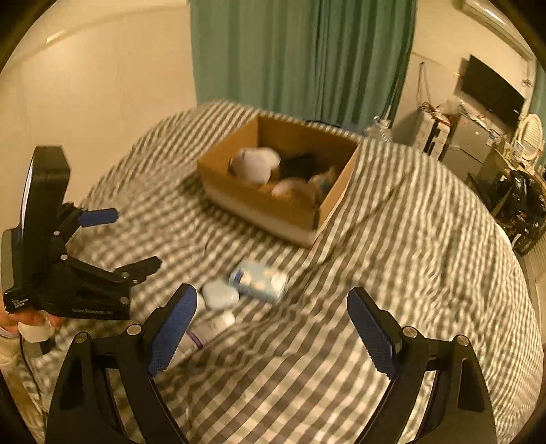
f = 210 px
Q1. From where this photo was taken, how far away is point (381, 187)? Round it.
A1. 14in

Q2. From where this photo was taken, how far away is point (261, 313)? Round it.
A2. 10in

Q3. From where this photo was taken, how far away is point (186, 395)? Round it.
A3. 6in

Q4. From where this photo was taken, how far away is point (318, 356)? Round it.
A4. 6in

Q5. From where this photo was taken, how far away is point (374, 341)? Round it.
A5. 3in

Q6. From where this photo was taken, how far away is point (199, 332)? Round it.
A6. 8in

